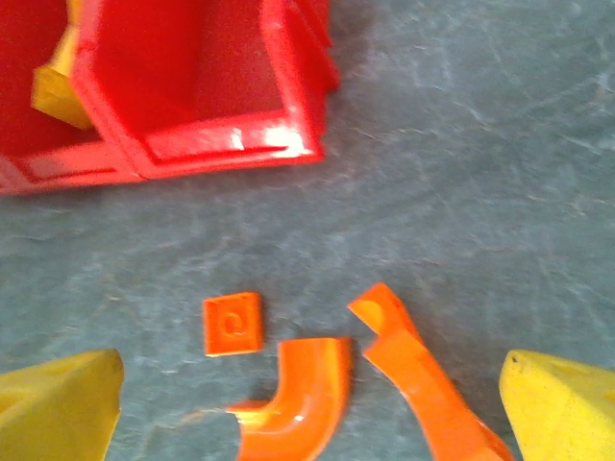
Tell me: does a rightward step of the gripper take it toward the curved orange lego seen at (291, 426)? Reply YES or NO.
NO
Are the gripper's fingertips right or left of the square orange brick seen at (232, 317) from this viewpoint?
Right
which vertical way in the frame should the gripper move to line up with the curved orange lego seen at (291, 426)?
Down
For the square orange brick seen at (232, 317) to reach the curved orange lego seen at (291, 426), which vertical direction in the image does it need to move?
Down
